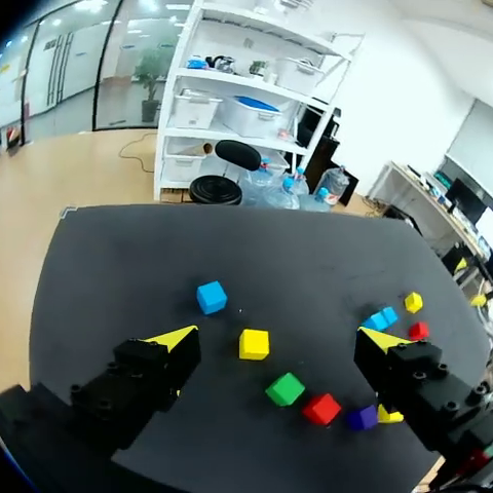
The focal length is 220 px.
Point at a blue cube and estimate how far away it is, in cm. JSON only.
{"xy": [211, 297], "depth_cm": 26.4}
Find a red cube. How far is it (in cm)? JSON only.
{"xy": [323, 408], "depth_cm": 20.4}
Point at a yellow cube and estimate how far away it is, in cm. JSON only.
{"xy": [254, 341], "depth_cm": 24.2}
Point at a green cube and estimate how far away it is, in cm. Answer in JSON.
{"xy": [286, 389], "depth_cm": 21.2}
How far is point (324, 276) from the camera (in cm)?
40.9
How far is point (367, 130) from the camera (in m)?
2.148
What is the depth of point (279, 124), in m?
1.748
